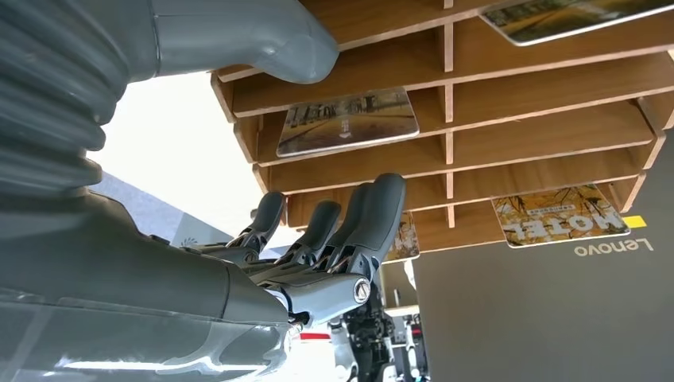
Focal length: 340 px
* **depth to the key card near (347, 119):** 5.7 inches
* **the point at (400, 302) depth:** 99.4 inches
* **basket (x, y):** No basket in view
